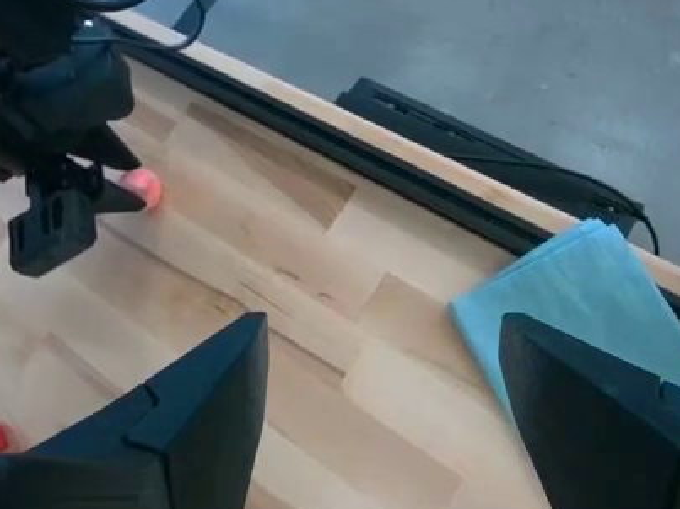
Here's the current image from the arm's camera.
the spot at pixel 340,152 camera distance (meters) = 0.41
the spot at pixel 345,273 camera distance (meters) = 0.40
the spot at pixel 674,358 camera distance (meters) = 0.32
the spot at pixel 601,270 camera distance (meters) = 0.33
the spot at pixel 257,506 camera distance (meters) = 0.36
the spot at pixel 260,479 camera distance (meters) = 0.37
